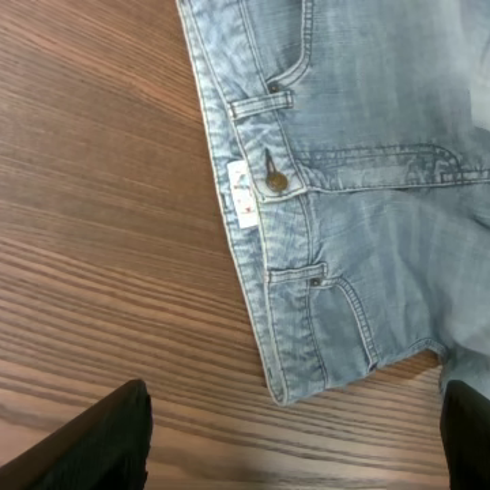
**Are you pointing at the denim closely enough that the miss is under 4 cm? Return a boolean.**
false

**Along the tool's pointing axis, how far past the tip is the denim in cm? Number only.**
31.8

